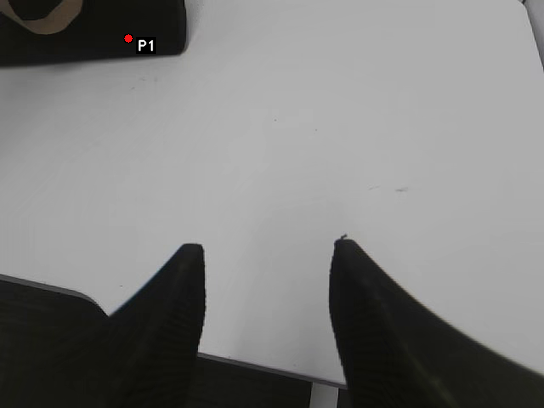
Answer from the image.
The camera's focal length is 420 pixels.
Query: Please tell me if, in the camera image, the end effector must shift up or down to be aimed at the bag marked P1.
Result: Up
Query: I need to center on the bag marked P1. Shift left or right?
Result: Left
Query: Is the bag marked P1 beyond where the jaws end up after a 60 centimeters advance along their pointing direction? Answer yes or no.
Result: No
